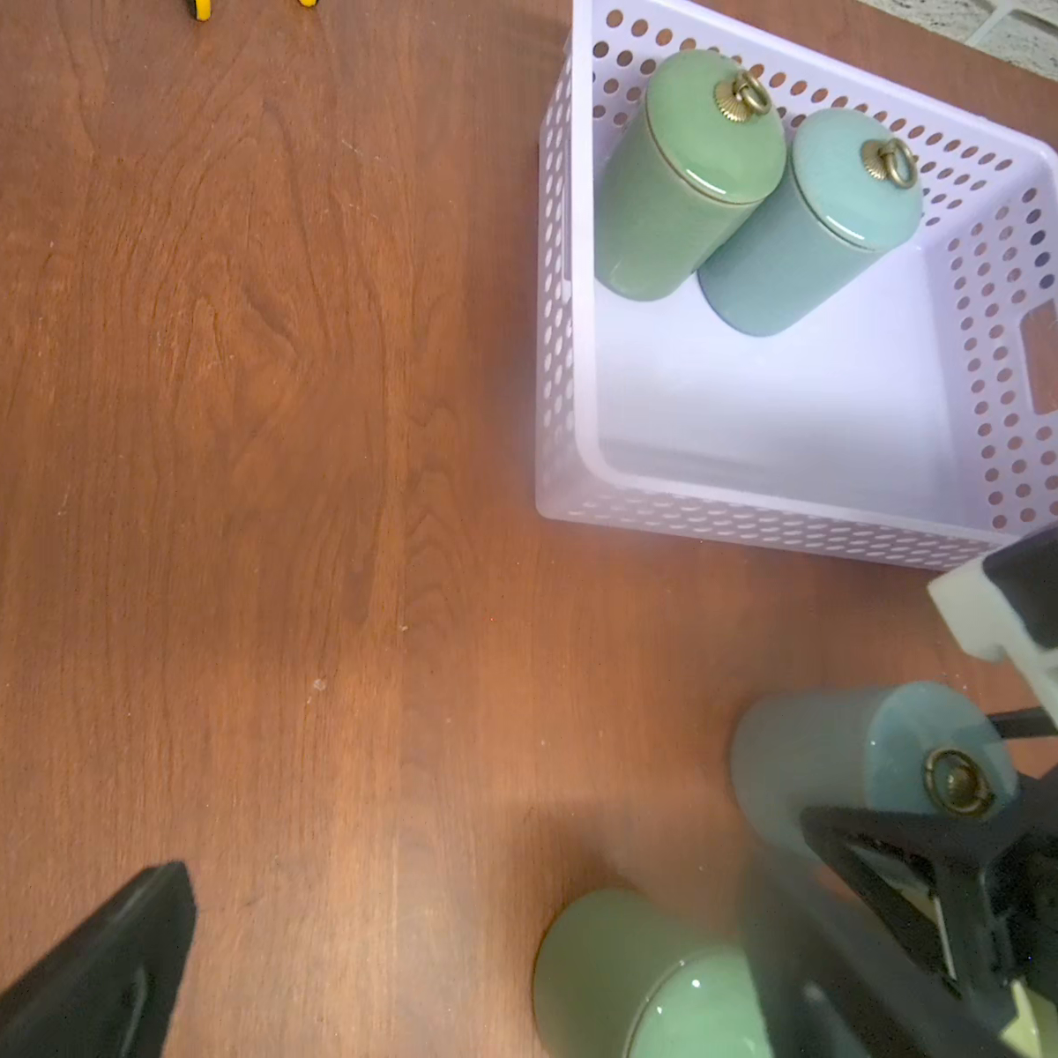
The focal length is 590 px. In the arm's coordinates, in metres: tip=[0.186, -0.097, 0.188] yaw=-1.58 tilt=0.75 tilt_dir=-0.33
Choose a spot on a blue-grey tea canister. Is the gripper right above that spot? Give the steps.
Blue-grey tea canister: pixel (855, 760)
Spot straight below the gripper: (360, 759)
Gap right in the image ≈ 0.187 m
Gap up in the image ≈ 0.002 m
Image right, in the arm's axes = (cos(yaw), sin(yaw)) = (cos(-1.58), sin(-1.58)) = (-0.009, -1.000)
Image up, in the arm's axes = (-sin(yaw), cos(yaw)) = (1.000, -0.009)
Move = gap right × image right + gap up × image up = 0.187 × (-0.009, -1.000) + 0.002 × (1.000, -0.009) = (0.000, -0.187) m
Goal = tip + move = (0.186, -0.097) + (0.000, -0.187) = (0.186, -0.284) m
Distance to move = √(0.000² + (-0.187)²) = 0.187 m
Lined up (within 0.02 m)? 0.187 ≥ 0.02, so no
